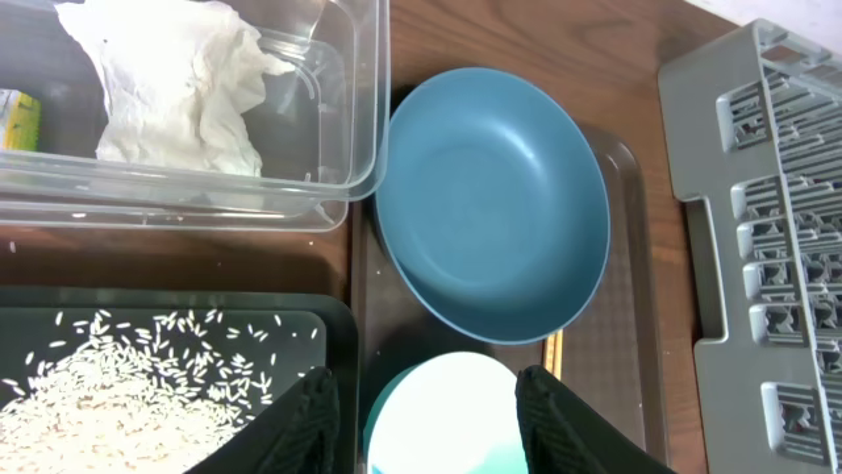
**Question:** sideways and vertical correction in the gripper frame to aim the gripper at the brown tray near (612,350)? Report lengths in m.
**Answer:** 0.174 m right / 0.194 m down

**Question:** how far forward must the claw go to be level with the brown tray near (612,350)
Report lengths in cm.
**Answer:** 23.7 cm

